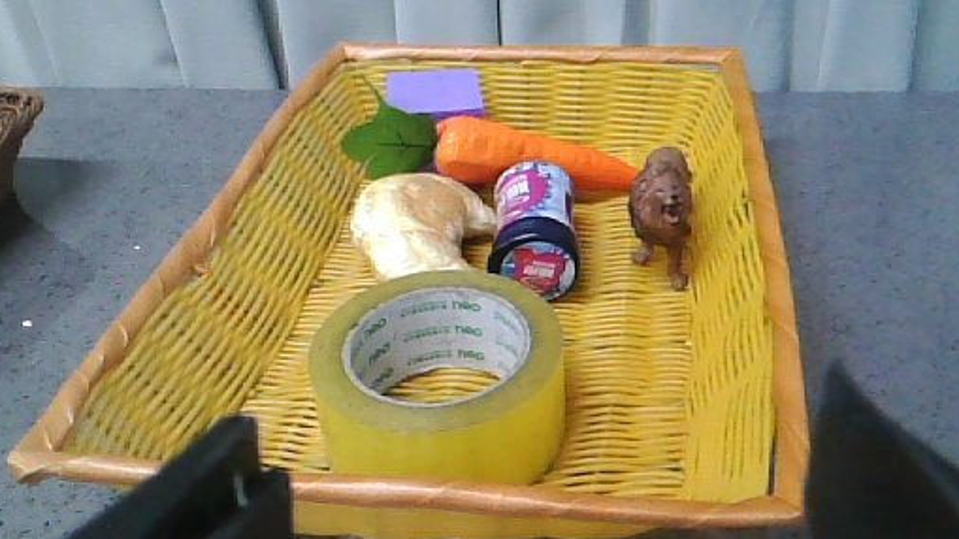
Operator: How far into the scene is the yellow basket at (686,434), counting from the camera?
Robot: Around 41.9 cm.
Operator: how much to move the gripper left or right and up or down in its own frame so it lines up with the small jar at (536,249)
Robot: Right: 0.1 cm and down: 11.6 cm.
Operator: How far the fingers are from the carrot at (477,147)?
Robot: Around 44.4 cm.
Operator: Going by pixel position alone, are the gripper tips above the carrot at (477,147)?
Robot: No.
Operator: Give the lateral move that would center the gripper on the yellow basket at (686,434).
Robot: Right: 6.8 cm.
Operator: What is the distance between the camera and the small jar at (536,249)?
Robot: Around 49.1 cm.
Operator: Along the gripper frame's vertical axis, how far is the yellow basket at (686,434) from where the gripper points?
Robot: Down: 16.7 cm.
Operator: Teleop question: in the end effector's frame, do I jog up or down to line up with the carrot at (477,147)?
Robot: Down.
